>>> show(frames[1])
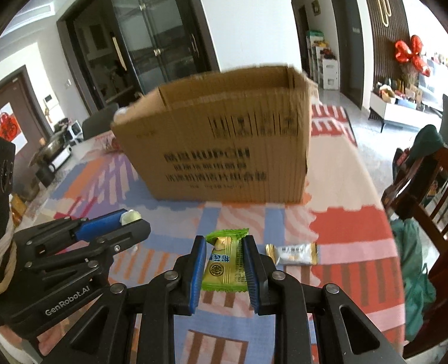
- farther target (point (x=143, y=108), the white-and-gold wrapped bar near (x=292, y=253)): point (x=143, y=108)
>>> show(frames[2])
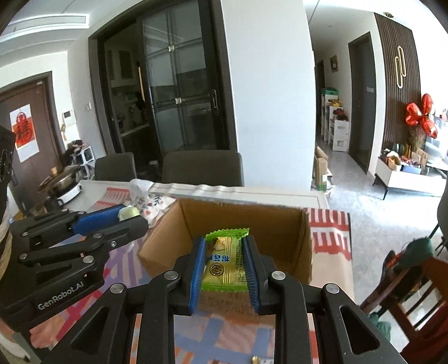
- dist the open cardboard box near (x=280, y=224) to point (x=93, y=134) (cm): 229.1
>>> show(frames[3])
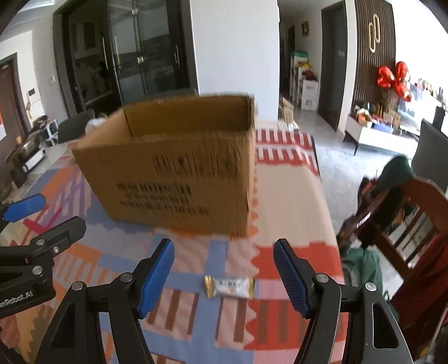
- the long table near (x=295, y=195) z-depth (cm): 29.1
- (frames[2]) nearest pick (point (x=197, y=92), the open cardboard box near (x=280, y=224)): open cardboard box near (x=280, y=224)
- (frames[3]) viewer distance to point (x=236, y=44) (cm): 99.0
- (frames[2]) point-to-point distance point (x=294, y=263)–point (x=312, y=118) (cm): 114.1
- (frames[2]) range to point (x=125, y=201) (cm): 54.0
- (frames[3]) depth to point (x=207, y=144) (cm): 14.8
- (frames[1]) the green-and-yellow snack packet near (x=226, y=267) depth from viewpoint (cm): 9.8
